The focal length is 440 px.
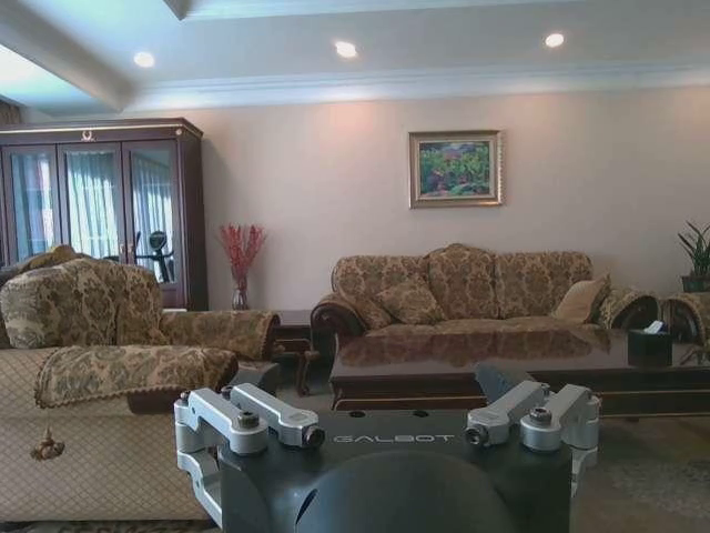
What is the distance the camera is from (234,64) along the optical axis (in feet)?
11.510

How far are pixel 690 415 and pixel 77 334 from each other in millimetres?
2413

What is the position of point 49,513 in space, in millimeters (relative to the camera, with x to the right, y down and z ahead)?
(-1108, 862, 1556)

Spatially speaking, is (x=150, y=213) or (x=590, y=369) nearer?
(x=590, y=369)

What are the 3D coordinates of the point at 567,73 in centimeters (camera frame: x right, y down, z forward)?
(178.2, -169.8, 370.6)

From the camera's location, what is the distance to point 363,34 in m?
3.085

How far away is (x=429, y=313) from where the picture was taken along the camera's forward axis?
10.614 feet

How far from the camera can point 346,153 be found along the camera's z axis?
3785 millimetres

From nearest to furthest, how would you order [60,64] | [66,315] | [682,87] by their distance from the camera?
1. [66,315]
2. [60,64]
3. [682,87]

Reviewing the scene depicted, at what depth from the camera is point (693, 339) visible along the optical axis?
256.6cm

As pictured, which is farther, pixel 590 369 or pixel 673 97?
pixel 673 97

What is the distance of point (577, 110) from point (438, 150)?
4.047 feet

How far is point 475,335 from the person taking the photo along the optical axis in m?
2.483

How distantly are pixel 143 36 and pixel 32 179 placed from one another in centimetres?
152.5

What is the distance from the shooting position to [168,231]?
3.483 meters

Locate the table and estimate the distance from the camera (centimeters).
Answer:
(521, 361), 185.5 centimeters

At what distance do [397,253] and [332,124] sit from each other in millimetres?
1250

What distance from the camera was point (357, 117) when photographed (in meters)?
3.773
